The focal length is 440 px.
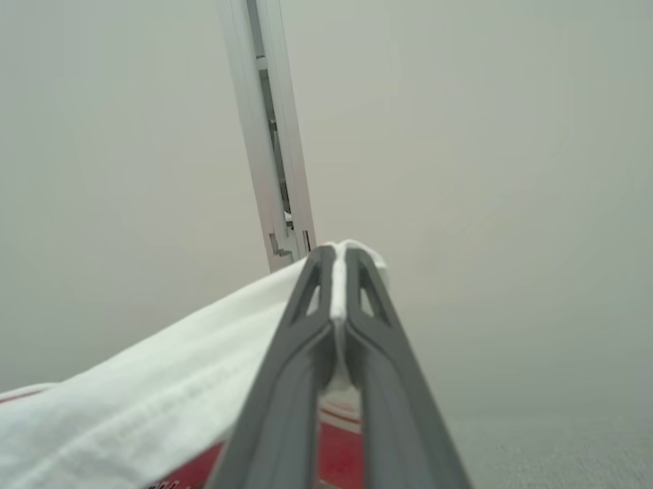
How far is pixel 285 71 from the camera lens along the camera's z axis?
609 mm

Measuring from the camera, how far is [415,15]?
22.32 inches

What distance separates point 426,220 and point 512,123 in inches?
6.90

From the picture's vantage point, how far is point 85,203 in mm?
701

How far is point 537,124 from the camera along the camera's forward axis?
0.58m

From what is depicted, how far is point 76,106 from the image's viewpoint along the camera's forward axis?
2.177 ft

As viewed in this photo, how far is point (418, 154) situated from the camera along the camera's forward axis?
0.61m

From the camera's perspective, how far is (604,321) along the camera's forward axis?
62.9cm

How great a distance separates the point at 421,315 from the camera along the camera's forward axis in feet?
2.19

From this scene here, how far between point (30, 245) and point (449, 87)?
2.358 feet

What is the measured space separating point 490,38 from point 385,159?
0.21m

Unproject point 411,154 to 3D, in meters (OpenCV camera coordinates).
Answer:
(0.119, -0.127, 0.613)

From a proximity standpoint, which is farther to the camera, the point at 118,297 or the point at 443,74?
the point at 118,297

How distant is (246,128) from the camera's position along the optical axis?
0.64 metres

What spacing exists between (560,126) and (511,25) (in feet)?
0.49

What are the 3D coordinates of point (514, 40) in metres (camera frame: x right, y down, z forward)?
(0.246, -0.268, 0.556)

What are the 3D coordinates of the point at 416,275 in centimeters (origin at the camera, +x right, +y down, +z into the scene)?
(13.3, 4.6, 65.4)

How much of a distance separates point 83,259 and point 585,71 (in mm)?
803

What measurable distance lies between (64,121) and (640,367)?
948 millimetres
